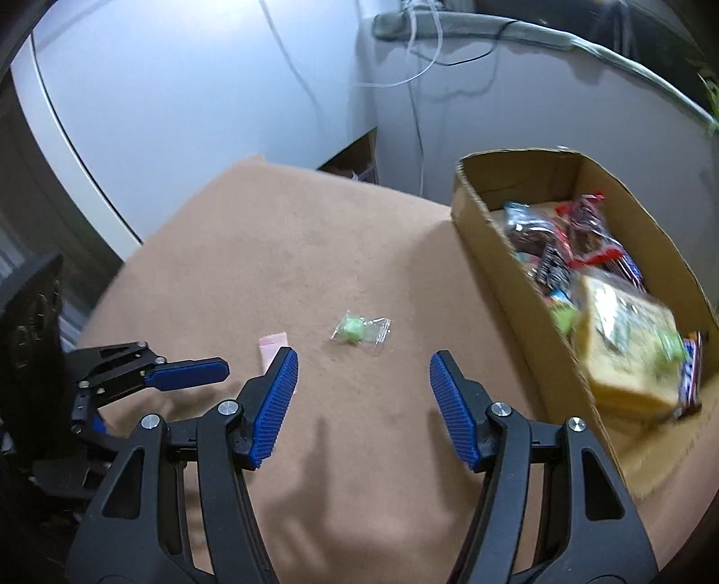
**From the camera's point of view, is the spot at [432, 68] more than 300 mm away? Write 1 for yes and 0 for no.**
1

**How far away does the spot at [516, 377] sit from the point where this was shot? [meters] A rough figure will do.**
About 0.15 m.

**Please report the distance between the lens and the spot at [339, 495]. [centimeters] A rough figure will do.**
About 13 cm.

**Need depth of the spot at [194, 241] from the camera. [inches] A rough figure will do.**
About 11 in.

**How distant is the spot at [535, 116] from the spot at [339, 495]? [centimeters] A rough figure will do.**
About 64 cm.

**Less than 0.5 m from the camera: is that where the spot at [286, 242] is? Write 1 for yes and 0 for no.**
1

